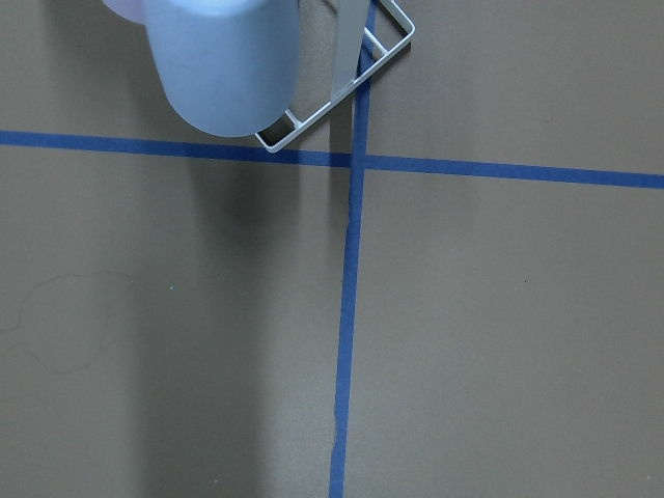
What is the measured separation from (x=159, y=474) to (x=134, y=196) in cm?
19.7

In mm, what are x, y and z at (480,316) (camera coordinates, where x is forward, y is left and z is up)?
(347, -108, -49)

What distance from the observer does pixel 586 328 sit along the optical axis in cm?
34.9

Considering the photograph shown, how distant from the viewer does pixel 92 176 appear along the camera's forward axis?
33.8 cm

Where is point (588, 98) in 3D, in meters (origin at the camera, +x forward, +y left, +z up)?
(0.349, -0.188, 0.110)

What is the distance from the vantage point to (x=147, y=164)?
13.35 inches

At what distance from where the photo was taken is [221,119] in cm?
25.4

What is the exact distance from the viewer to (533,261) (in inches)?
13.70

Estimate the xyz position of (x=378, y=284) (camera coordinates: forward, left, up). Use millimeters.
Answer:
(345, -34, -26)

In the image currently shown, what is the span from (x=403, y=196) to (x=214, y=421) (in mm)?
209

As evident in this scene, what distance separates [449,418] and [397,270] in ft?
0.372

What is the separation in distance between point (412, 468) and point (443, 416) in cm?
4.3

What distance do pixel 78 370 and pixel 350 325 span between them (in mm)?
194

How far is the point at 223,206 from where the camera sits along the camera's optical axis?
0.341 m

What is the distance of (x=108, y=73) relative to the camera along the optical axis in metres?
0.338

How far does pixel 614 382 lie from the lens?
0.350 metres

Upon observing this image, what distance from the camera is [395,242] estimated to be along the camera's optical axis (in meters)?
0.345
